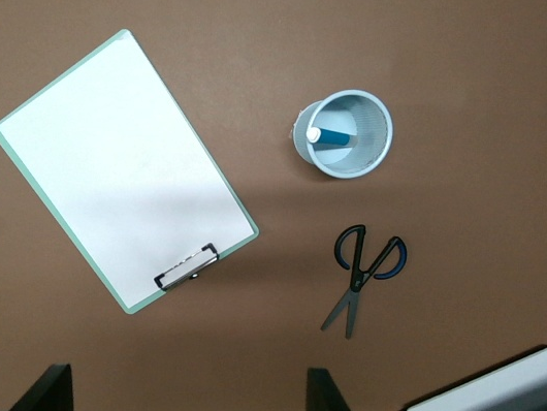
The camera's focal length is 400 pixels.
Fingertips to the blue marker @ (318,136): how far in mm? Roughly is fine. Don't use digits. three hundred one millimetres
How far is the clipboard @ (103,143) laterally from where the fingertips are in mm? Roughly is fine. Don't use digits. left by one hundred thirty-six millimetres
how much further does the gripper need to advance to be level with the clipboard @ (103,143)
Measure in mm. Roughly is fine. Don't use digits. three hundred seventy-two millimetres
